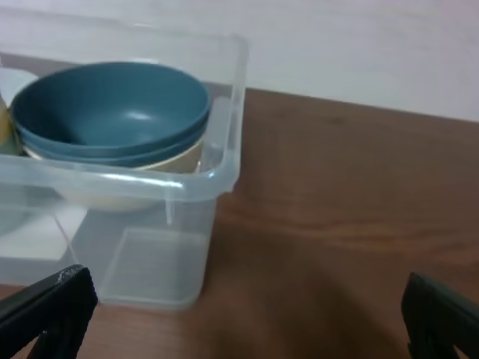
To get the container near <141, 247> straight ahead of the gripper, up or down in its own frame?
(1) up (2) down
2
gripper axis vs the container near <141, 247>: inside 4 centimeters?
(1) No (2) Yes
1
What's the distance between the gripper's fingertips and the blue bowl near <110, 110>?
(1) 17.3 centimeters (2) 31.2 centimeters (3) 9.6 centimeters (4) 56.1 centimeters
2
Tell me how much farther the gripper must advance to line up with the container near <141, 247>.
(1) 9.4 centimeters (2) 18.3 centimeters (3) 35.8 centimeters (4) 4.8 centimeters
1
